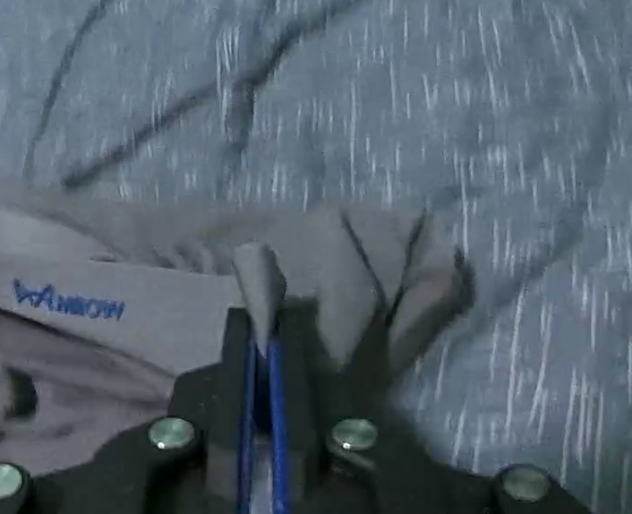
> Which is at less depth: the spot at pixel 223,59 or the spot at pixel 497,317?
spot at pixel 497,317
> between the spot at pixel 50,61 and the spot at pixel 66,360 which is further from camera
spot at pixel 50,61
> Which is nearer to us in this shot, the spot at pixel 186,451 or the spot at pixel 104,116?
spot at pixel 186,451
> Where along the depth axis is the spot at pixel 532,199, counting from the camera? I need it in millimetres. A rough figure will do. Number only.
162
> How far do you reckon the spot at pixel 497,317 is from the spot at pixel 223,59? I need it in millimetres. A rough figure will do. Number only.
151
